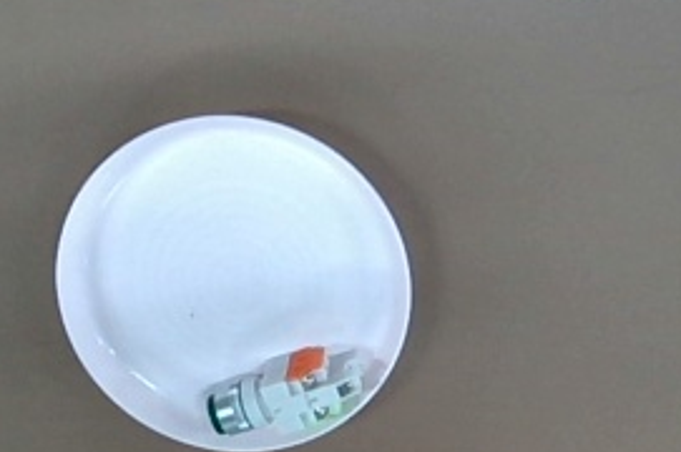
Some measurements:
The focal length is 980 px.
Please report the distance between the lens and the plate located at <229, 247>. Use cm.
Around 50.7 centimeters.

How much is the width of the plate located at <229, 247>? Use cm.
Around 18.4 centimeters.

